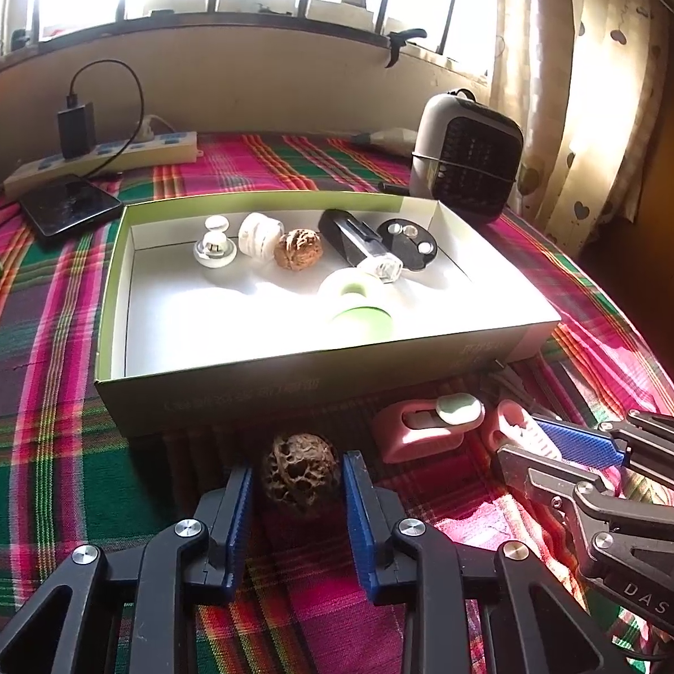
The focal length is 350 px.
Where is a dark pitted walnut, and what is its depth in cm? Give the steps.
Position in the image: (299, 478)
Edges: (281, 505), (320, 436)
Apparent span = √((320 - 281)² + (505 - 436)²) = 79 px
Actual span ≈ 2.6 cm
Distance from the camera = focal length × actual span / apparent span = 350 × 2.6 / 79 = 11.5 cm
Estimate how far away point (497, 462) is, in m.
0.133
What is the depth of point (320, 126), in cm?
48.6
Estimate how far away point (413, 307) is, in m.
0.204
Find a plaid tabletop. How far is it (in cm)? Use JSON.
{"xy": [17, 441], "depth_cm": 11.7}
